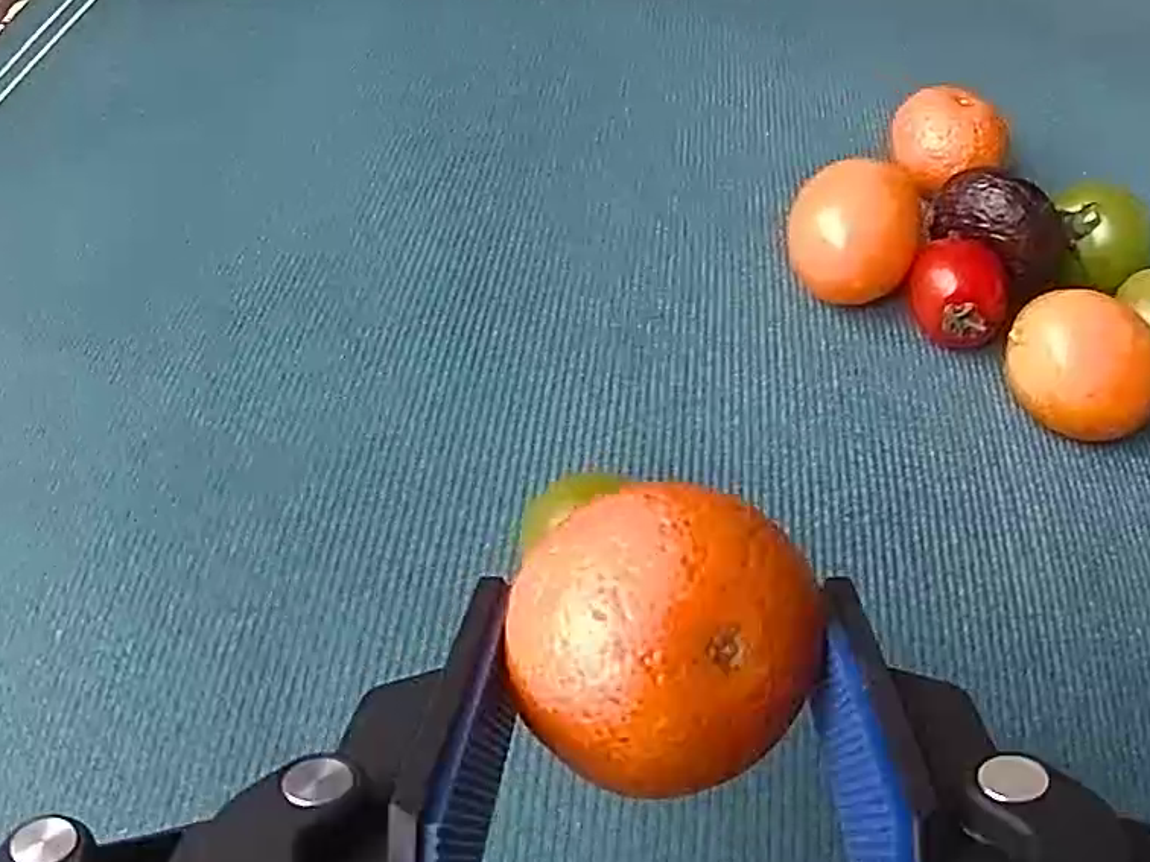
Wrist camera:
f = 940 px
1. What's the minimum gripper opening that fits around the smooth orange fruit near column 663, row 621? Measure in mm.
37 millimetres.
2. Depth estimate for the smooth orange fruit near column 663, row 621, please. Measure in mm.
99 millimetres.
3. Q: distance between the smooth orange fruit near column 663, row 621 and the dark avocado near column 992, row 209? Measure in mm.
176 millimetres.
